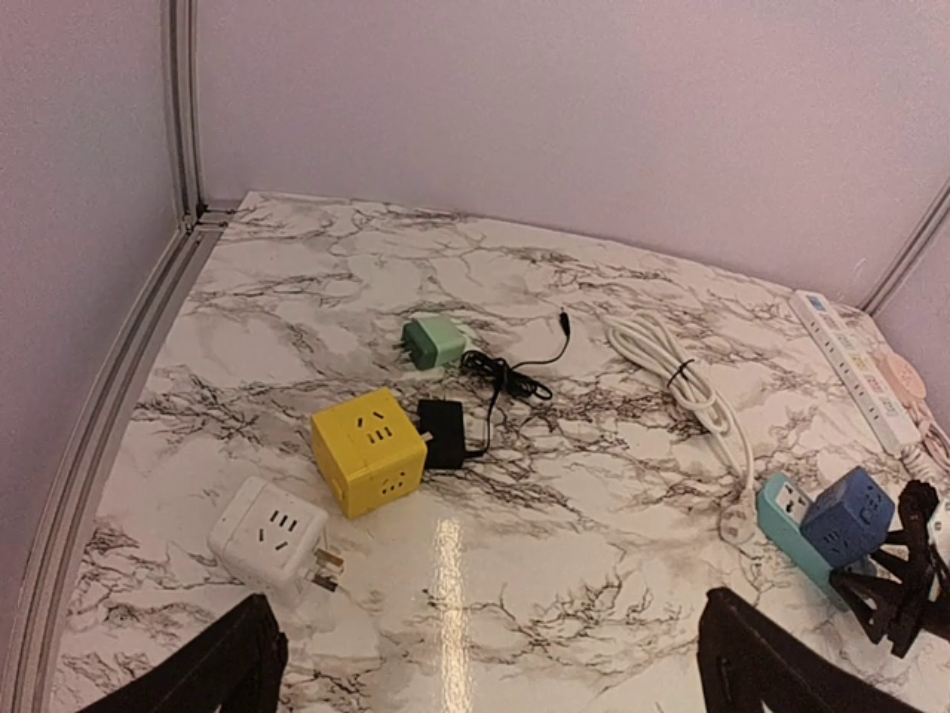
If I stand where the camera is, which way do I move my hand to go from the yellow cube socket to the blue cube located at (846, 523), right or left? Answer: right
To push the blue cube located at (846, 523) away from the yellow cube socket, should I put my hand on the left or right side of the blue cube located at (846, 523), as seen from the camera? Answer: left
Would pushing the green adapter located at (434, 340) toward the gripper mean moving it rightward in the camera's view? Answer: yes
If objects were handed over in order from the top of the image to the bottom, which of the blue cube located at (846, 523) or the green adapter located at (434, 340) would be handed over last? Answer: the blue cube
